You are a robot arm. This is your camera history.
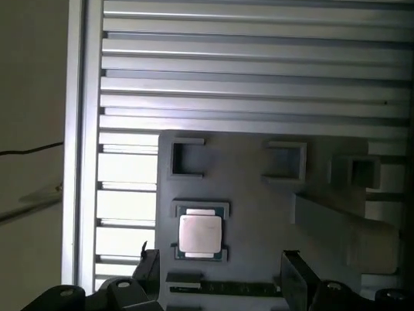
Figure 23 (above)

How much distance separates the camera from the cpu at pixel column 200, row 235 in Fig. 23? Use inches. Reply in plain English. The cpu at pixel column 200, row 235 in Fig. 23 lies at roughly 11.8 inches from the camera.
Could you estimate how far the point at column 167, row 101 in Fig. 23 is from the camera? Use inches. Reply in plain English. The z-distance from the camera to the point at column 167, row 101 in Fig. 23 is 12.6 inches.
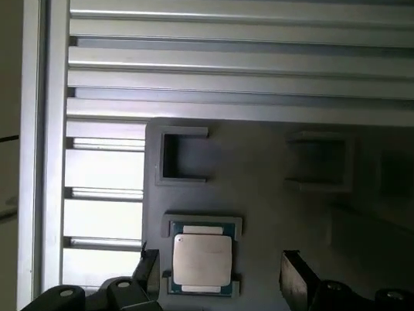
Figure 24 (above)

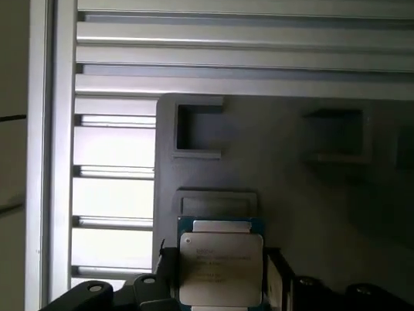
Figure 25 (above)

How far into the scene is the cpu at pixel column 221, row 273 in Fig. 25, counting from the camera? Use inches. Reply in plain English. From the lens, the cpu at pixel column 221, row 273 in Fig. 25 is about 6.0 inches away.
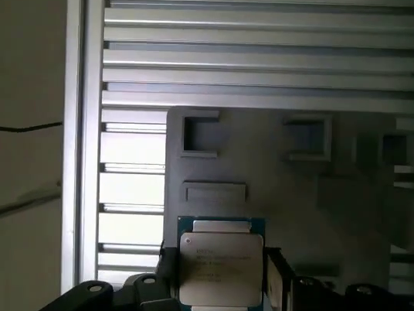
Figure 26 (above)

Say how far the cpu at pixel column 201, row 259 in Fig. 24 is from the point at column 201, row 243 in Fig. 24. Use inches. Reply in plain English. The segment joining the cpu at pixel column 201, row 259 in Fig. 24 and the point at column 201, row 243 in Fig. 24 has a length of 0.4 inches.
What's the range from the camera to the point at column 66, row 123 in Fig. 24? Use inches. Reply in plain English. The point at column 66, row 123 in Fig. 24 sits 9.4 inches from the camera.
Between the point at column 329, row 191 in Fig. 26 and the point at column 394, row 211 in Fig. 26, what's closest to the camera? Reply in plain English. Of the two, the point at column 329, row 191 in Fig. 26 and the point at column 394, row 211 in Fig. 26, the one nearest the camera is the point at column 394, row 211 in Fig. 26.
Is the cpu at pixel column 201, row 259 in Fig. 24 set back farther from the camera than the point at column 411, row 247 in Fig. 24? Yes
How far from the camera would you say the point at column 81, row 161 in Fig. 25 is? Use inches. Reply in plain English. The scene depth at the point at column 81, row 161 in Fig. 25 is 9.2 inches.
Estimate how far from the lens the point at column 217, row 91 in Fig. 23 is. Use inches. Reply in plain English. In camera coordinates, the point at column 217, row 91 in Fig. 23 has a depth of 12.7 inches.
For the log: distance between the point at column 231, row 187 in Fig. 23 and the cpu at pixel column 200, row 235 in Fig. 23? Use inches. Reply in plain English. From the point at column 231, row 187 in Fig. 23 to the cpu at pixel column 200, row 235 in Fig. 23 it is 2.3 inches.
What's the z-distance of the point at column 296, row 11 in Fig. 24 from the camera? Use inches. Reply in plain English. Relative to the camera, the point at column 296, row 11 in Fig. 24 sits at a depth of 9.4 inches.
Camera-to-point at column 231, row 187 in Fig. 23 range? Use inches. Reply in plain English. The point at column 231, row 187 in Fig. 23 sits 12.4 inches from the camera.
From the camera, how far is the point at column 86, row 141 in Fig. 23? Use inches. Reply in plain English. The point at column 86, row 141 in Fig. 23 lies at roughly 12.6 inches from the camera.
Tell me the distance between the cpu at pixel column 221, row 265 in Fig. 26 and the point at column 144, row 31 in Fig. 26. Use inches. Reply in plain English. Straight-line distance, the cpu at pixel column 221, row 265 in Fig. 26 to the point at column 144, row 31 in Fig. 26: 9.3 inches.
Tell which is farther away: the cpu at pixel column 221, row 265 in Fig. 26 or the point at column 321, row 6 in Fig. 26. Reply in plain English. Looking at the cpu at pixel column 221, row 265 in Fig. 26 and the point at column 321, row 6 in Fig. 26, the one further back is the point at column 321, row 6 in Fig. 26.
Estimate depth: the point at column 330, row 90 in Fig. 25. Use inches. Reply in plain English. The z-distance from the camera to the point at column 330, row 90 in Fig. 25 is 9.2 inches.
